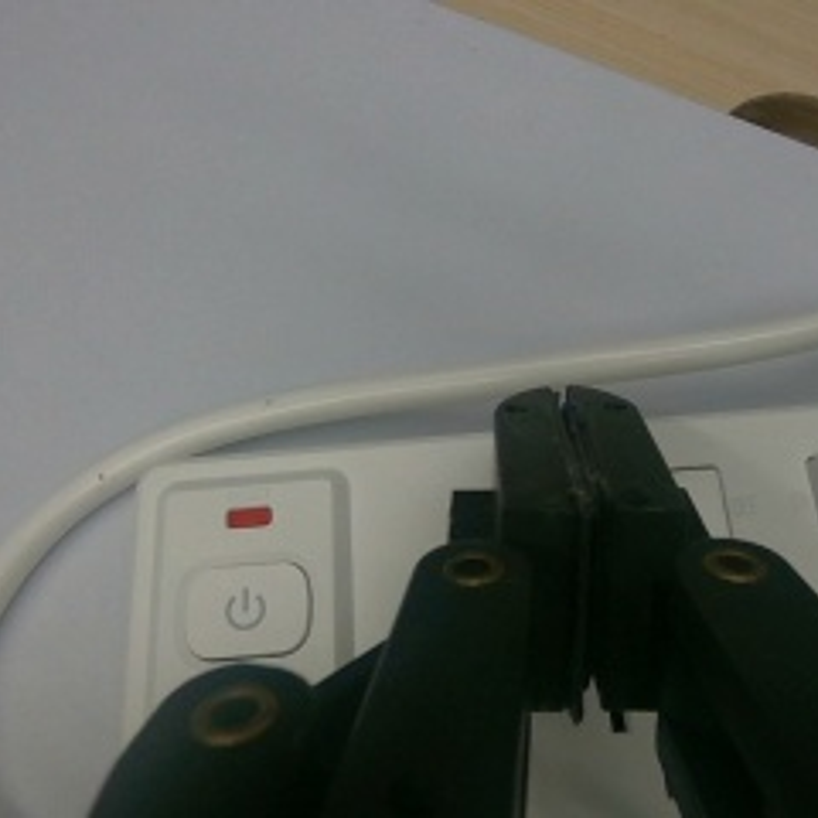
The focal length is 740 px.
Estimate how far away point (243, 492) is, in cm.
11.4
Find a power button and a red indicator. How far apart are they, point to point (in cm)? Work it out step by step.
Power button: at (250, 601), depth ≈ 10.8 cm
Red indicator: at (243, 519), depth ≈ 11.2 cm
Difference across the image ≈ 1.2 cm
Depth difference = 11.2 - 10.8 = 0.4 cm
Straight-line distance = √(difference across the image² + depth difference²) = √(1.2² + 0.4²) = 1.3 cm
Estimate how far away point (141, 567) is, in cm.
11.1
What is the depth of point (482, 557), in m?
0.07
